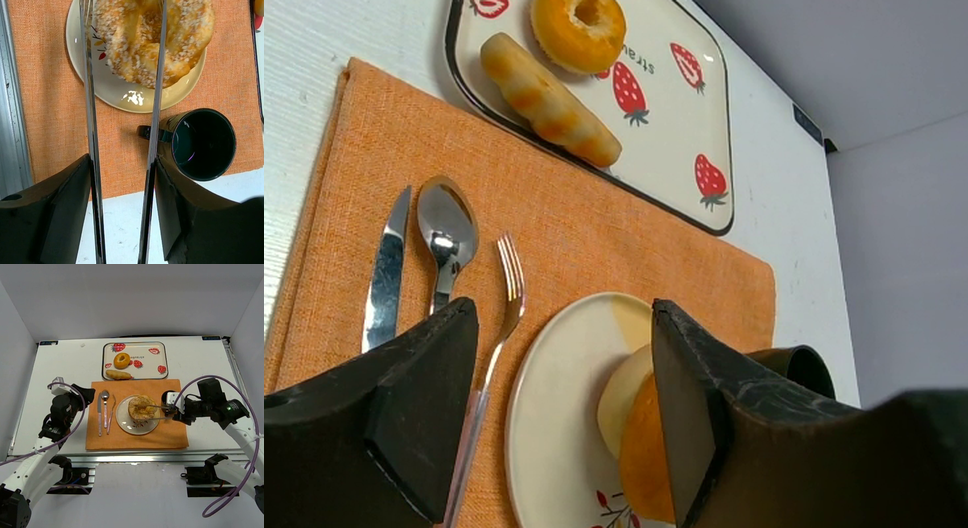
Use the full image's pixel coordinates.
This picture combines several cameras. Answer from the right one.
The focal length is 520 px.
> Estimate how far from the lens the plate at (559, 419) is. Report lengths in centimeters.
34.2 centimeters from the camera.
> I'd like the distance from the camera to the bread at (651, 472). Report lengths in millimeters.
Depth: 309 millimeters.
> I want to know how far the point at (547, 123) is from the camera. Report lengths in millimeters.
It's roughly 355 millimeters from the lens.
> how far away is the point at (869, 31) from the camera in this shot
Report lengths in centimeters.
The camera is 71.4 centimeters from the point at (869, 31).
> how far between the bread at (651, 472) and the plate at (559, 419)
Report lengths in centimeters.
7.0 centimeters
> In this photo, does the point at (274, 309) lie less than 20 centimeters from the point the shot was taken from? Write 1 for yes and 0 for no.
0
